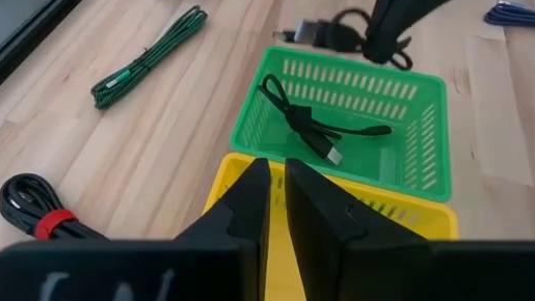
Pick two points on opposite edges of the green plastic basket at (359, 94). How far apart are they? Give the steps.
True span ≈ 14.9 cm
Edges: (248, 92), (448, 142)
Span in the image = sqrt((448 - 248)^2 + (142 - 92)^2) = 206 px
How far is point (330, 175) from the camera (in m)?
0.226
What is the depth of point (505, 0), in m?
0.427
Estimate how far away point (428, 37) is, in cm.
39.0
